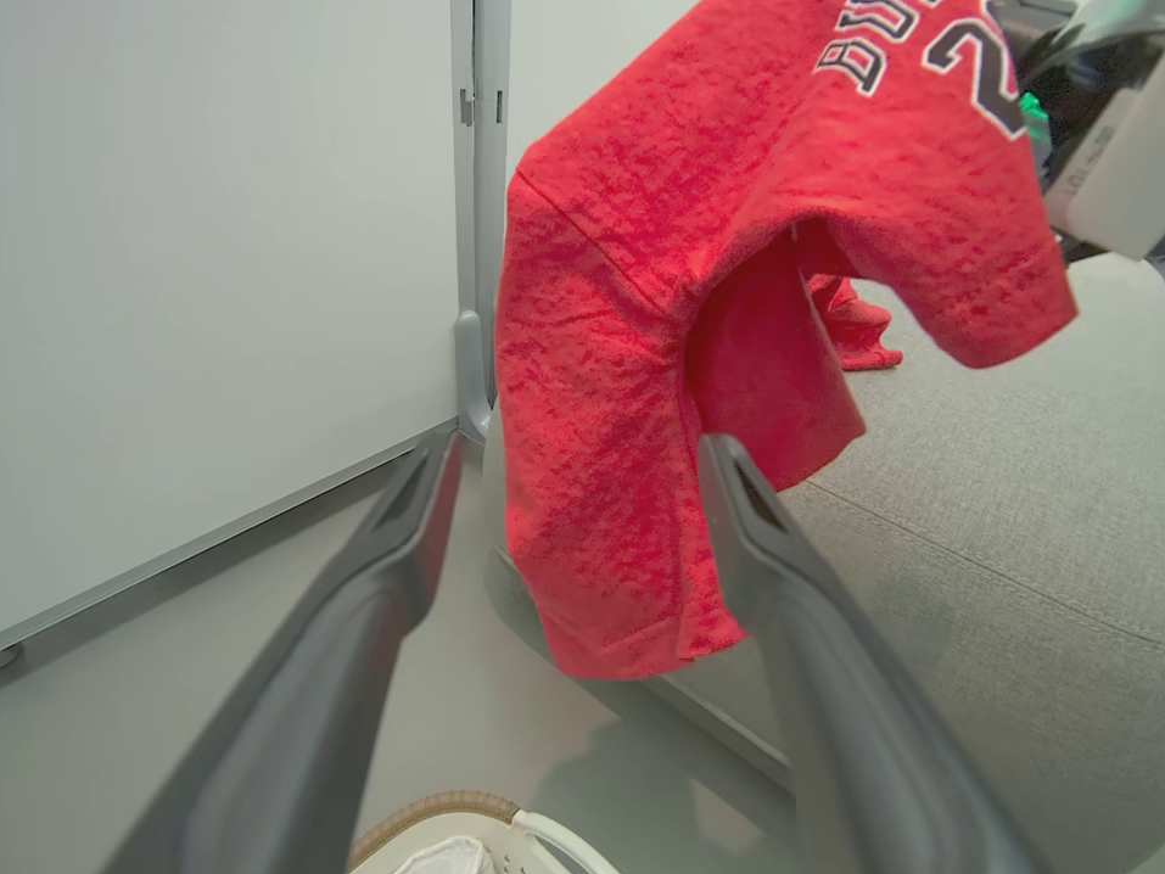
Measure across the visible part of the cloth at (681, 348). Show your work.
Actual span ~ 19.7 cm
Edge pixels: (507, 518), (999, 40)
Apparent span = sqrt((999 - 507)**2 + (518 - 40)**2) = 686 px
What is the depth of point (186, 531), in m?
0.619
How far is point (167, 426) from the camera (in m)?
0.559
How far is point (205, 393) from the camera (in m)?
0.575
